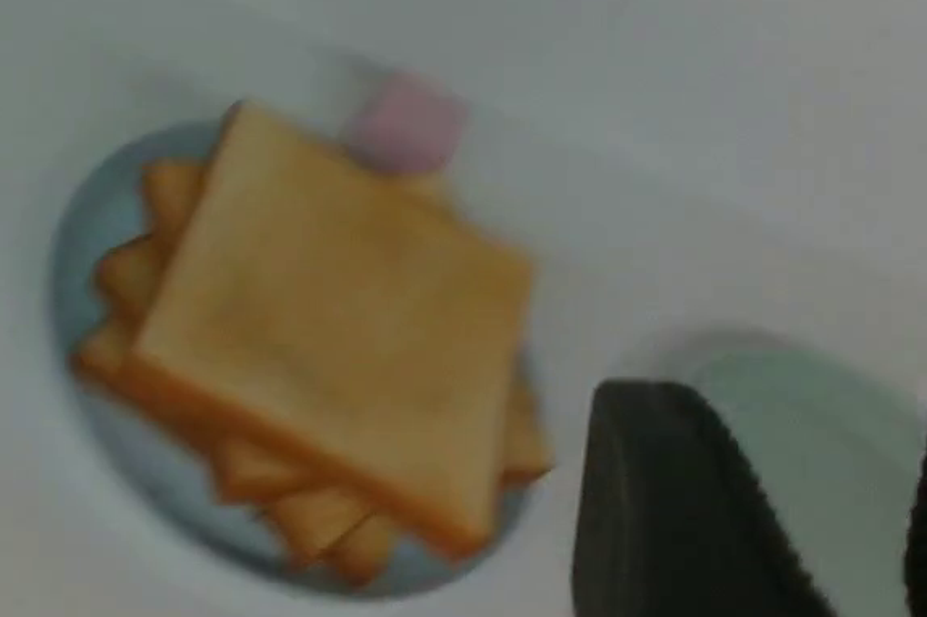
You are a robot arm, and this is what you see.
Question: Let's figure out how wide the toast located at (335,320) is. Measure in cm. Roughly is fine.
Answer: 13 centimeters

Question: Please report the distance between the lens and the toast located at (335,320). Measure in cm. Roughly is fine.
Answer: 51 centimeters

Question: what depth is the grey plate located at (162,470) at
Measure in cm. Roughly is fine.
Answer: 49 centimeters

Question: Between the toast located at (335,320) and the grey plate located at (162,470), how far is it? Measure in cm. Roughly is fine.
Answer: 8 centimeters

